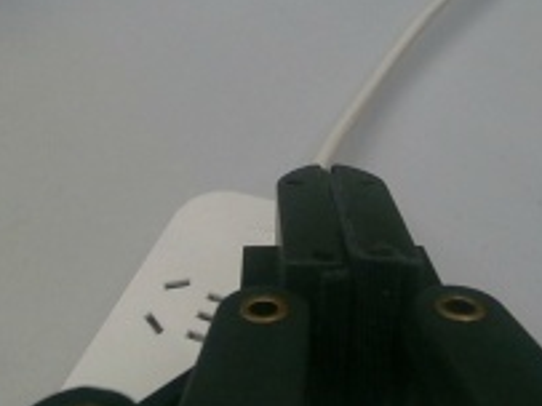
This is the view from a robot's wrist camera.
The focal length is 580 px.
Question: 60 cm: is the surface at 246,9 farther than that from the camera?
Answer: no

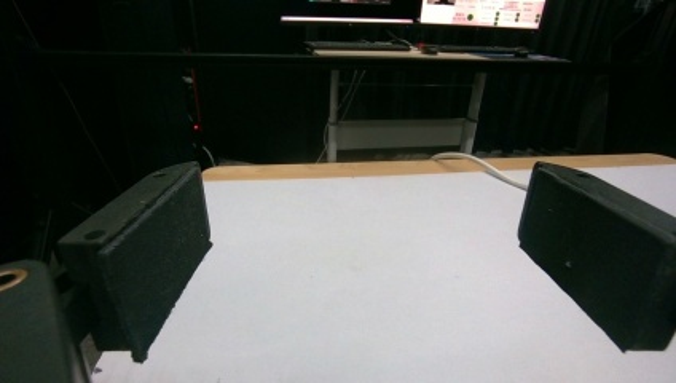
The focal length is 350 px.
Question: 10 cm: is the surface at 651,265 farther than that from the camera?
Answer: no

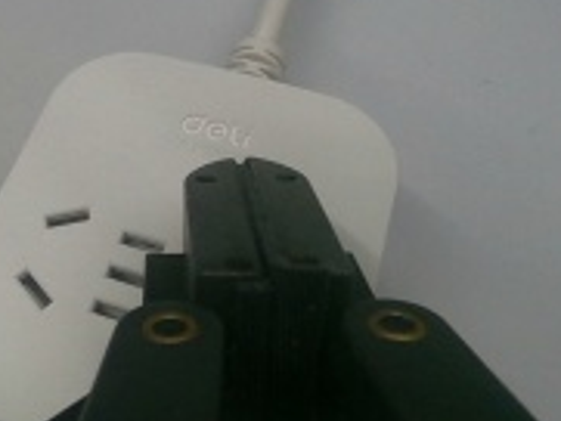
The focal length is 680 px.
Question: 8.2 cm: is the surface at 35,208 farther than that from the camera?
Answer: yes

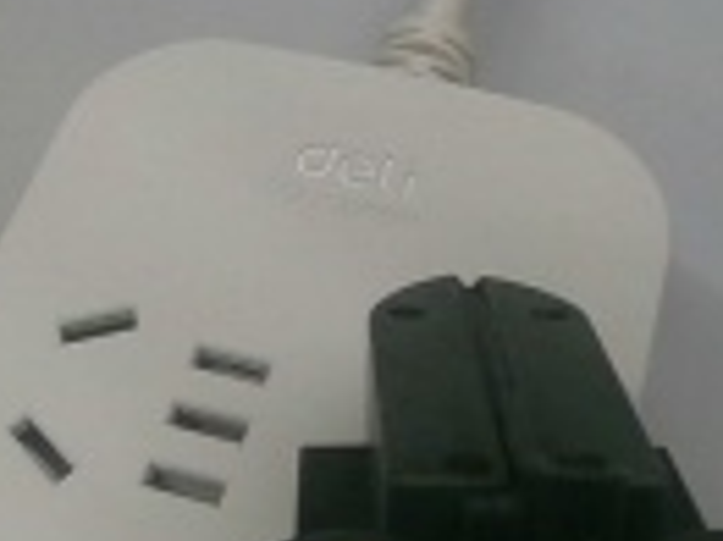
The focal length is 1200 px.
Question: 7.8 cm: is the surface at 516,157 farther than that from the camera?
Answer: yes

